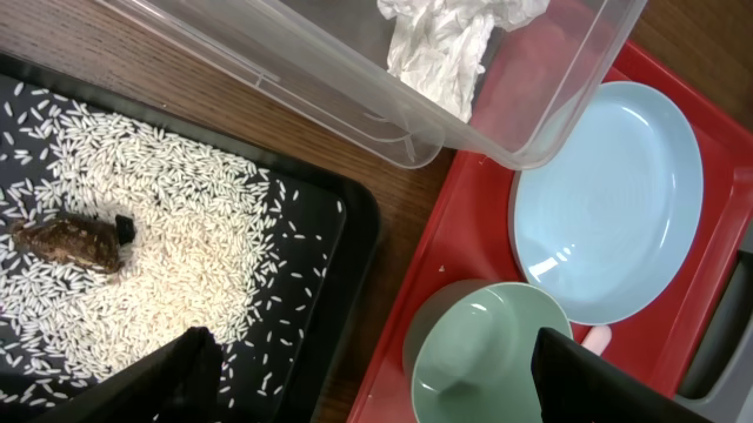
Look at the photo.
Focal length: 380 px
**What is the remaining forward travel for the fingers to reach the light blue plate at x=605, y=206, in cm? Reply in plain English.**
Moving straight along its axis, the tool tip reaches the level of the light blue plate at x=605, y=206 after 20.5 cm.

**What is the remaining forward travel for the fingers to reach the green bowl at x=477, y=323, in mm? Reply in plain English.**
Moving straight along its axis, the tool tip reaches the level of the green bowl at x=477, y=323 after 147 mm.

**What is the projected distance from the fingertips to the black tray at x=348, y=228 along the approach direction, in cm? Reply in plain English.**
Depth-wise, along the approach, the black tray at x=348, y=228 lies in front of the fingers by 14.4 cm.

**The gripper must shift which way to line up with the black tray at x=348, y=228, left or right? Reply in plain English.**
Relative to the gripper, the black tray at x=348, y=228 is on the left.

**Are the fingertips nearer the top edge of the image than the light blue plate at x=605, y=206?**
No.

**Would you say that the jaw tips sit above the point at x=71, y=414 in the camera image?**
Yes.

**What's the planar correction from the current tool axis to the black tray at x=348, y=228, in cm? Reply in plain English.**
The in-plane displacement from the gripper axis to the black tray at x=348, y=228 amounts to 1.7 cm to the left and 4.4 cm down.

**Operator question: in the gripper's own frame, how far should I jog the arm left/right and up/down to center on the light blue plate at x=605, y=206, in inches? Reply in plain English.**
Aligning the claw with the light blue plate at x=605, y=206 in the tool frame takes 7.2 in to the right and 2.2 in down.

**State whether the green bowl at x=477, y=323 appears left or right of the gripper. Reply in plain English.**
The lateral correction needed for the green bowl at x=477, y=323 is to the right.

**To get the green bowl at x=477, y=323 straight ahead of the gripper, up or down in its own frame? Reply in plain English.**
For pointing at the green bowl at x=477, y=323, the required vertical shift in the gripper's frame is down.

